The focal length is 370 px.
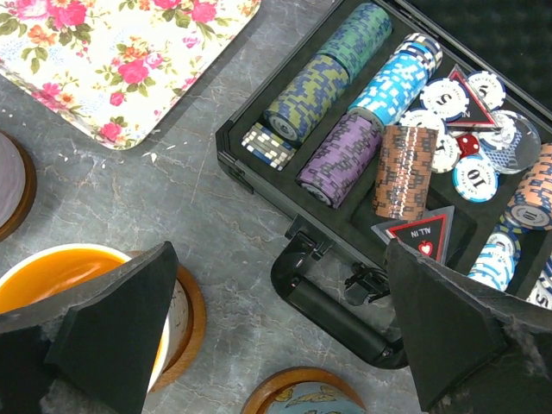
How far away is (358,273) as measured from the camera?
288mm

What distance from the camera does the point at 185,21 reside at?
0.359 meters

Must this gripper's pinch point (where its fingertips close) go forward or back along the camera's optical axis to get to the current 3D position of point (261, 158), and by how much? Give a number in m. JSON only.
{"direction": "forward", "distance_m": 0.126}

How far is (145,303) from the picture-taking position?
0.383 ft

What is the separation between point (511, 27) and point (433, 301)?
335 mm

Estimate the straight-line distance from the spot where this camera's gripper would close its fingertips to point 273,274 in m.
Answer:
0.161

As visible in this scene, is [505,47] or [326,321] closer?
[326,321]

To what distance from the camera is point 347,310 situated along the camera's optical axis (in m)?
0.304

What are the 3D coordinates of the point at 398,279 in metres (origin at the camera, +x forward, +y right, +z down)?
(0.134, 0.044, 0.026)

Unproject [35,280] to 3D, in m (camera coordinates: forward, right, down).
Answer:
(0.194, -0.124, 0.038)

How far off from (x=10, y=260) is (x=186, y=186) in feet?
0.488

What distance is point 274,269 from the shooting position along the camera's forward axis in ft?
0.998

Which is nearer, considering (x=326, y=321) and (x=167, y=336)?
(x=167, y=336)

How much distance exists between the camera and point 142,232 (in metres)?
0.316

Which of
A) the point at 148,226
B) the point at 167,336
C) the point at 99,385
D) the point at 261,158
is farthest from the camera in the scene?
the point at 148,226

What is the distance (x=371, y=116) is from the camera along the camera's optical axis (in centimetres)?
29.4

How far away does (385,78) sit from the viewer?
0.301 meters

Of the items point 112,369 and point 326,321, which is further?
point 326,321

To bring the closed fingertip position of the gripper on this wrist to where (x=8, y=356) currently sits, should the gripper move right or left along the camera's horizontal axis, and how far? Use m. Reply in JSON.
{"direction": "left", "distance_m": 0.044}

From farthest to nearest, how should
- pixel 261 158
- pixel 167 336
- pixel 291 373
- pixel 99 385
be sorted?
pixel 291 373 → pixel 261 158 → pixel 167 336 → pixel 99 385

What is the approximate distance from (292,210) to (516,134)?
21.1 cm

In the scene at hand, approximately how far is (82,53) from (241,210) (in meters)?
0.203

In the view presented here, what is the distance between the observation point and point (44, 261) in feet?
0.608

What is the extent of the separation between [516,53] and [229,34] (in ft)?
0.873

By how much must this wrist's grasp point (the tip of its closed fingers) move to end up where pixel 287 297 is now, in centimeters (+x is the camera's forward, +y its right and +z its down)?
(15.5, 0.8, 5.7)

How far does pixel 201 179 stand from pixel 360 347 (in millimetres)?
195

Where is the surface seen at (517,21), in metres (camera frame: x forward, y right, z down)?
(0.321, 0.213, -0.164)
